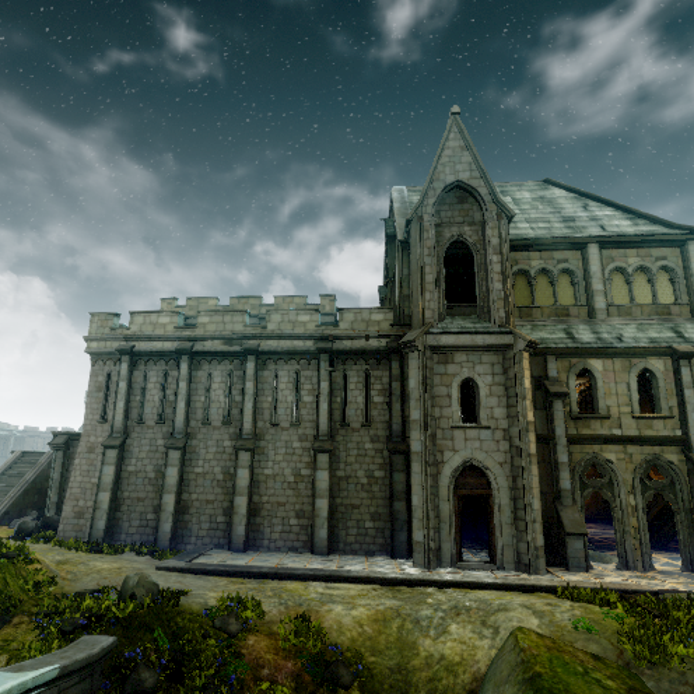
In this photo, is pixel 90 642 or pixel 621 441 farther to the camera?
pixel 621 441

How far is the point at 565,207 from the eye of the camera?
968 inches

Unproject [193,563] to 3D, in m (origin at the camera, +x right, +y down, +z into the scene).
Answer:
(-5.42, 7.63, 15.05)

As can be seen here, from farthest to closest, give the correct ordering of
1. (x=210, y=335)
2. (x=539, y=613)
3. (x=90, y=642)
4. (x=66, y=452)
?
(x=66, y=452) > (x=210, y=335) > (x=539, y=613) > (x=90, y=642)

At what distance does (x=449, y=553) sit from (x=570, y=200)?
1935 centimetres

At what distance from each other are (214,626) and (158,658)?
4.40 ft

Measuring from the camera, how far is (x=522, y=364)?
17.9 m

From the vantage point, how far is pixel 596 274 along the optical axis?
2128 centimetres

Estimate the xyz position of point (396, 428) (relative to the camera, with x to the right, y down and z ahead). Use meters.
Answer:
(2.09, 3.60, 19.61)

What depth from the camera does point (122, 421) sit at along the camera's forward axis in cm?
1999

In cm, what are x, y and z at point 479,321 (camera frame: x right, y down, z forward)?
(540, -103, 1915)

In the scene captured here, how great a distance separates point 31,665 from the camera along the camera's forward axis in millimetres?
6896

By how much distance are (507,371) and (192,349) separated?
13.9 m

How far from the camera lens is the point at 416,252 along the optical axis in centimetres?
1953

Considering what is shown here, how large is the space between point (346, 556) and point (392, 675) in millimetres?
8024

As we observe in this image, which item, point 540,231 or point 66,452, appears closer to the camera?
point 540,231

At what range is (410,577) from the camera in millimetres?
14357

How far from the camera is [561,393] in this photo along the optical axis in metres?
18.3

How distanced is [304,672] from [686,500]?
1580cm

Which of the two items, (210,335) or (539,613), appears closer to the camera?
(539,613)

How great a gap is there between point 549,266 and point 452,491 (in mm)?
11568

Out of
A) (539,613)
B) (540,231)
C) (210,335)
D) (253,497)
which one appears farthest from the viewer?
(540,231)

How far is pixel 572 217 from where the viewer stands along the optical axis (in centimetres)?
2365
